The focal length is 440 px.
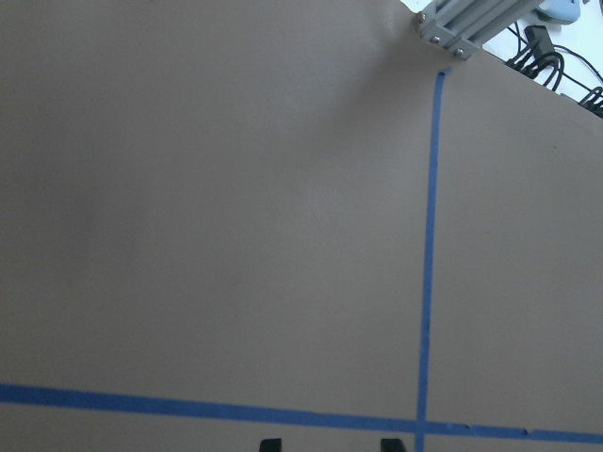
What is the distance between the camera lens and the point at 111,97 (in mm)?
299

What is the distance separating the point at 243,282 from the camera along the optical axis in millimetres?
313

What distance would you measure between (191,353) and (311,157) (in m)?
0.18

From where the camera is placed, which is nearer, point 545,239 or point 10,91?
point 10,91

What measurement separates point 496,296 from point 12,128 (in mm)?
417

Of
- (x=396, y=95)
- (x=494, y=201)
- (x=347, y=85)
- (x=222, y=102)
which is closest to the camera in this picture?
(x=222, y=102)

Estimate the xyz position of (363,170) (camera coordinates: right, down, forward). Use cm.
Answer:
(5.4, -5.1, 38.4)

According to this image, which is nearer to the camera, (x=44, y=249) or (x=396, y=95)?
(x=44, y=249)

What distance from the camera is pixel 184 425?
27.6 cm

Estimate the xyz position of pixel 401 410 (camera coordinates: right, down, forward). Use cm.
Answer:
(7.9, 14.4, 34.6)

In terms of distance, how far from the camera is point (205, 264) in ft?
1.00

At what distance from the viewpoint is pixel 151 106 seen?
0.31m

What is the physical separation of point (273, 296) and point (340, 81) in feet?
0.67

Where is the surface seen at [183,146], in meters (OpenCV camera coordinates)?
(-0.085, -0.059, 0.315)

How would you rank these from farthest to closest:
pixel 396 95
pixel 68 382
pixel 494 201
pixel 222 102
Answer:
pixel 494 201
pixel 396 95
pixel 222 102
pixel 68 382

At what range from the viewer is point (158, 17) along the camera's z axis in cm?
32.7

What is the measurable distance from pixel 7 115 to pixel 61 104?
3.2 centimetres

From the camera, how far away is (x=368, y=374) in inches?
13.36

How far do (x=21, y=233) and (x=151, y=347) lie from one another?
0.337 ft

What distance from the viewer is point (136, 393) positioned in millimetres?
268

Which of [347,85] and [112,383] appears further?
[347,85]

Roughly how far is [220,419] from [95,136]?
0.669 ft

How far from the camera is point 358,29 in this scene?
41.7 cm
